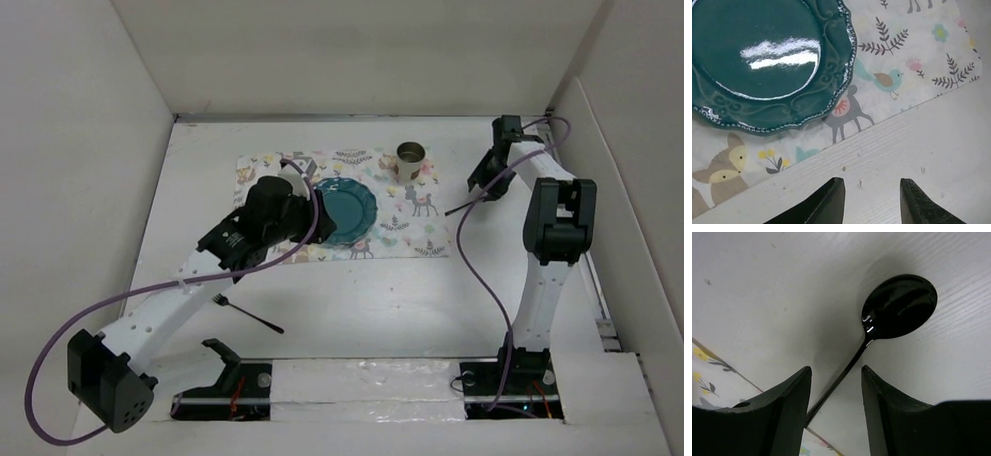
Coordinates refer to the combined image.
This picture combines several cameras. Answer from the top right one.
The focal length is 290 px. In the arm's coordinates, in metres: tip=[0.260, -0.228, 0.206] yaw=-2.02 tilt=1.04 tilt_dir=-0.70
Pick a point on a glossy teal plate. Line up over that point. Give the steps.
Glossy teal plate: at (745, 42)
Going straight down, the gripper lands at: (807, 182)
Offset right in the image ≈ -0.069 m
Offset up in the image ≈ 0.145 m
Image right, in the arm's axes = (cos(yaw), sin(yaw)) = (cos(-2.02), sin(-2.02)) = (-0.434, -0.901)
Image up, in the arm's axes = (-sin(yaw), cos(yaw)) = (0.901, -0.434)
Move = offset right · image right + offset up · image up = -0.069 · (-0.434, -0.901) + 0.145 · (0.901, -0.434) = (0.161, -0.001) m
Goal = tip + move = (0.260, -0.228) + (0.161, -0.001) = (0.421, -0.229) m
Length of the move = √(0.161² + (-0.001)²) = 0.161 m
Lined up already (within 0.02 m)? 0.161 ≥ 0.02, so no
